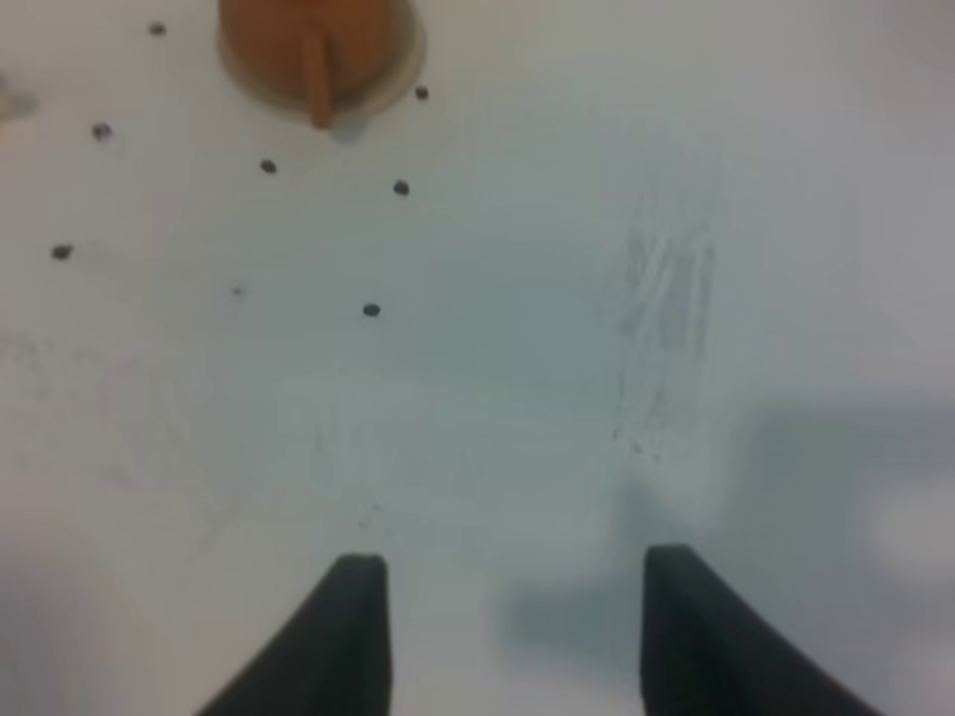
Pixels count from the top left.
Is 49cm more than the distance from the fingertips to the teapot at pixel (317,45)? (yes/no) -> yes
